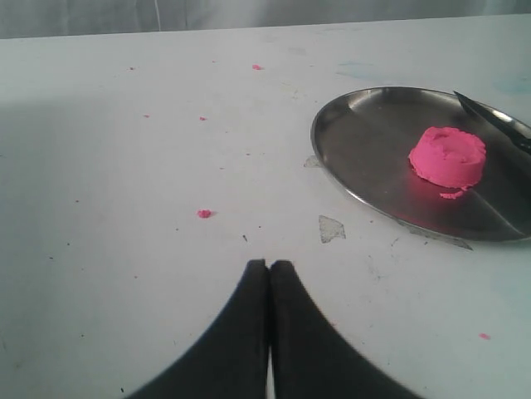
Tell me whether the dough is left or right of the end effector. right
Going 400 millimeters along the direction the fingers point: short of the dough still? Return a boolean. false
